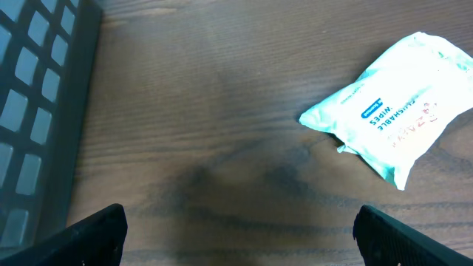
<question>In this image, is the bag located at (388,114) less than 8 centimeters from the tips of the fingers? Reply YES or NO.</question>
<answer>NO</answer>
